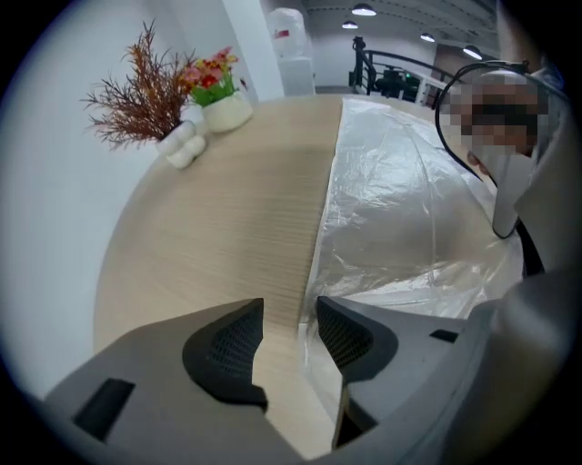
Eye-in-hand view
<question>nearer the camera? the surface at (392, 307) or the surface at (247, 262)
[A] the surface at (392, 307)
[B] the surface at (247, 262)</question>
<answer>[A]</answer>
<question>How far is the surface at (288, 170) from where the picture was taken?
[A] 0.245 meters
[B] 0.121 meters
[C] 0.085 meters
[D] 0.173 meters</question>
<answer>[D]</answer>
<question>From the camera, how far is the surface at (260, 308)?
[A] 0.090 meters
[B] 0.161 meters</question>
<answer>[A]</answer>
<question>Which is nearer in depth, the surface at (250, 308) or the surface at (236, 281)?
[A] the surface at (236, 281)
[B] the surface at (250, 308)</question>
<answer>[B]</answer>
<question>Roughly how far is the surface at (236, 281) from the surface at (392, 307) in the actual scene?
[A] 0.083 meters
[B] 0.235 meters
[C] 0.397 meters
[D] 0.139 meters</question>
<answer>[D]</answer>
